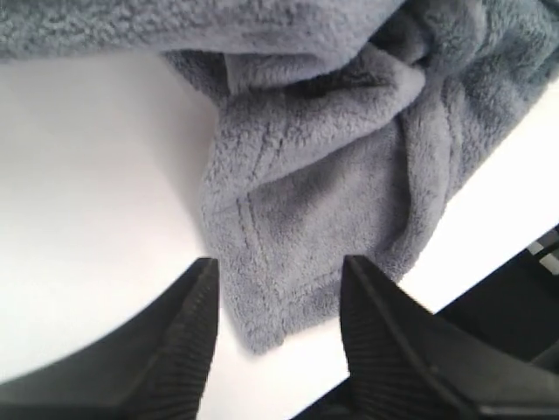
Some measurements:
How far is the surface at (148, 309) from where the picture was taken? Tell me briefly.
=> Somewhere near 8.6 centimeters.
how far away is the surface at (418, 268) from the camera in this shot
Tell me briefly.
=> It's about 22.3 centimeters away.
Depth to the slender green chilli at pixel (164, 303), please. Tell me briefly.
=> This photo doesn't show any slender green chilli.
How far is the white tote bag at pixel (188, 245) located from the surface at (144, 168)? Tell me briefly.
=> This image doesn't seem to have a white tote bag in it.
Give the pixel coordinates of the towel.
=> (322, 192)
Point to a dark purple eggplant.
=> This photo doesn't show any dark purple eggplant.
